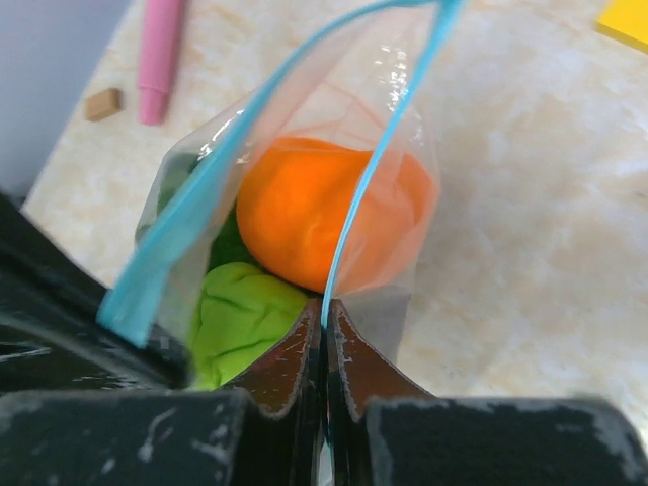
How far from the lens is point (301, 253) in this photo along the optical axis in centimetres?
14.7

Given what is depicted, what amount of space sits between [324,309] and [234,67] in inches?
14.91

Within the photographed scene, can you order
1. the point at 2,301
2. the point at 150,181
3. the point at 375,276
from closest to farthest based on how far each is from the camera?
1. the point at 2,301
2. the point at 375,276
3. the point at 150,181

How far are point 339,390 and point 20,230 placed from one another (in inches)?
3.60

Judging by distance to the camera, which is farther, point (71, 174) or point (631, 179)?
point (71, 174)

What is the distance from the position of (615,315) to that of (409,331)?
0.14m

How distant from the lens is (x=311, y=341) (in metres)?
0.10

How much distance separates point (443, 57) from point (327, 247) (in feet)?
0.86

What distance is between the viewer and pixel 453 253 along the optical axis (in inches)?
12.78

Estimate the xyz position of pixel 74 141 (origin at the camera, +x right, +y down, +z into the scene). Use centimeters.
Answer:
(-31.3, -12.8, 55.6)

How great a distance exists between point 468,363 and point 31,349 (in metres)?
0.28

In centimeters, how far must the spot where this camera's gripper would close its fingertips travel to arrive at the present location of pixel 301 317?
3.0

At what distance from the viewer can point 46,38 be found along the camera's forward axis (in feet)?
1.78

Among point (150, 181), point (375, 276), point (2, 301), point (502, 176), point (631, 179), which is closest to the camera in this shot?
point (2, 301)

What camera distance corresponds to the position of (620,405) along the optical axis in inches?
10.54

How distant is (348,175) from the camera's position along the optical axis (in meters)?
0.15

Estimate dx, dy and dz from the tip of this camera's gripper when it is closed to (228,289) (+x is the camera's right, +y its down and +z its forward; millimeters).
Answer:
(-34, -6, 4)

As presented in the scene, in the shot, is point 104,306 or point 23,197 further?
point 23,197

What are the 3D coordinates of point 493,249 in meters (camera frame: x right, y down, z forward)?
(0.123, 0.005, 0.311)

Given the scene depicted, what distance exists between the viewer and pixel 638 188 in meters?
0.27

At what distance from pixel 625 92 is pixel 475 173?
107 millimetres

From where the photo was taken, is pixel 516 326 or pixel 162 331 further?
pixel 516 326

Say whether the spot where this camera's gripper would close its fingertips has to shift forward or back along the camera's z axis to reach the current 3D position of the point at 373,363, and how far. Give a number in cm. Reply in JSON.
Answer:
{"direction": "back", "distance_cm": 6.2}

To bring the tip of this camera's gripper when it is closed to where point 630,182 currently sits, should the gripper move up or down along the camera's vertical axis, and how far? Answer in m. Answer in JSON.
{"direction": "up", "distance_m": 0.060}

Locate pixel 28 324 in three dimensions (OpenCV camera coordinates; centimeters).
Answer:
(-6.9, 1.9, 10.3)

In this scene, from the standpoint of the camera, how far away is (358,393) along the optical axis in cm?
7.1

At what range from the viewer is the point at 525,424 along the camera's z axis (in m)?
0.03
